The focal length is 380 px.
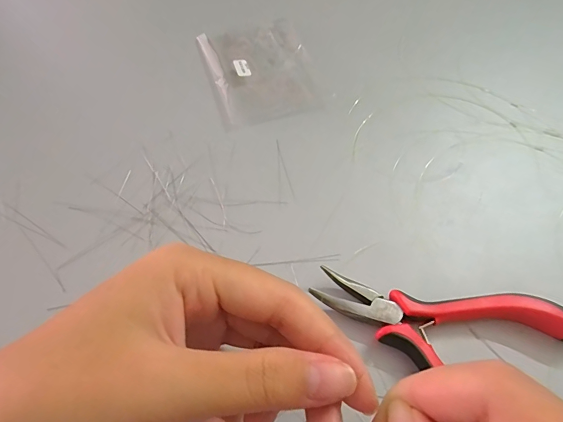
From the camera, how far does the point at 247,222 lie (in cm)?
21.7

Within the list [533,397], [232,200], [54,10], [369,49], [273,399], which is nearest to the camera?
[533,397]

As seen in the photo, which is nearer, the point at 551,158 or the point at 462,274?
the point at 462,274

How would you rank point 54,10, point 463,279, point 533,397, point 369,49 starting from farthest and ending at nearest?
point 369,49 → point 54,10 → point 463,279 → point 533,397

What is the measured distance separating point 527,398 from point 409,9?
0.918 meters

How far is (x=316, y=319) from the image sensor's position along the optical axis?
0.124 metres

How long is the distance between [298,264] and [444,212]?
9.2 cm

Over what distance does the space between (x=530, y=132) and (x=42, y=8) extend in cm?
44.7

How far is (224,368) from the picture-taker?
106mm

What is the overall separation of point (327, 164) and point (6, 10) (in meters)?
0.329

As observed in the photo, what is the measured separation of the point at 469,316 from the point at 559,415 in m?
0.101

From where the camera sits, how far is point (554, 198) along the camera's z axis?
22.2 cm

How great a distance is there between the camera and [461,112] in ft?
0.861

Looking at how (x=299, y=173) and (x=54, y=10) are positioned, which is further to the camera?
(x=54, y=10)

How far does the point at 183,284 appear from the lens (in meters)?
0.121

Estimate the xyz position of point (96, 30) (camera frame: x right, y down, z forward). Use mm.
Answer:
(-216, -212, 444)

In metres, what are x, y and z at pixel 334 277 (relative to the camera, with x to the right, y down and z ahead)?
(0.026, 0.033, 0.189)

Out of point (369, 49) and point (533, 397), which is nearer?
point (533, 397)

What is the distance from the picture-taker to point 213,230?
0.704ft

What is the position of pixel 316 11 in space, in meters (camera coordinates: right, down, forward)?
(0.069, -0.399, 0.758)

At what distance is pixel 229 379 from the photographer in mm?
105

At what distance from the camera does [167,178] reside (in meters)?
0.234

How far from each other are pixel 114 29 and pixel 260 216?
389 millimetres
